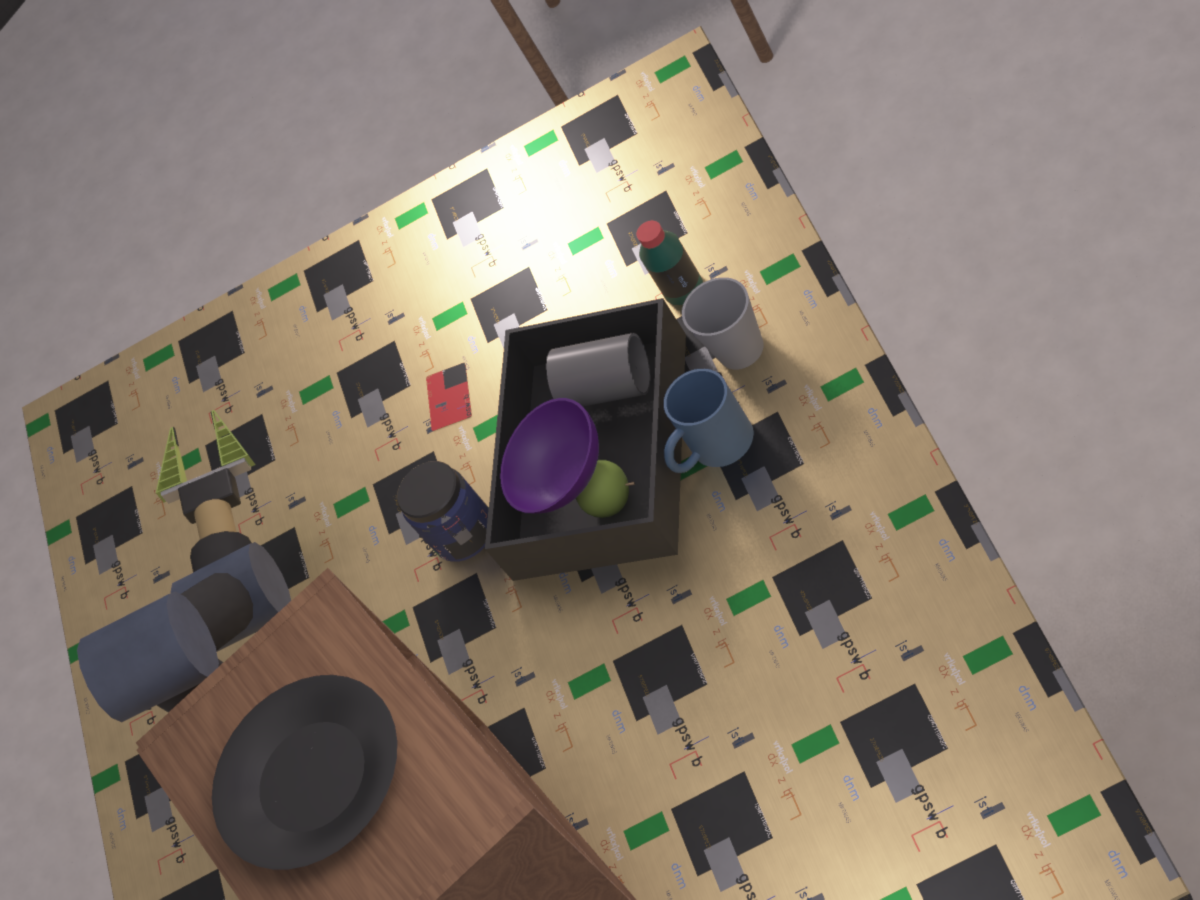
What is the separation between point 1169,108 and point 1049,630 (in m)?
0.977

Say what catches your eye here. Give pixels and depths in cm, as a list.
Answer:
- bottle (667, 263): 247.1 cm
- mug (706, 421): 231.4 cm

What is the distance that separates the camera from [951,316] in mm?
3496

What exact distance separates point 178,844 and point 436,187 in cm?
92.5

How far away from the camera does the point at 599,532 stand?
2.313m

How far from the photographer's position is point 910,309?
3536 mm

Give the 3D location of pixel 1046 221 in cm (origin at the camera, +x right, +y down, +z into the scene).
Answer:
(73.9, -37.8, 352.3)

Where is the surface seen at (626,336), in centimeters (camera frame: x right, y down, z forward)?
(3.0, -12.9, 241.2)

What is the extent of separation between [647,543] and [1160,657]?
3.445ft

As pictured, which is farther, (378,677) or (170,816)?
(170,816)

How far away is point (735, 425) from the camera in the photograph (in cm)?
234.8

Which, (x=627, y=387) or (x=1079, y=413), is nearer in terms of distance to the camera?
(x=627, y=387)

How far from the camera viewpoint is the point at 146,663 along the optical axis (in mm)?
2065

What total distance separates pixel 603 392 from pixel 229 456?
46.6cm

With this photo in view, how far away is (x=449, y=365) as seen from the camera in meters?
2.627

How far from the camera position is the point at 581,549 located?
2346 mm

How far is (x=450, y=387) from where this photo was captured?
260.6 centimetres

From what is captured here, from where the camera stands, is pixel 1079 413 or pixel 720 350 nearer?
pixel 720 350
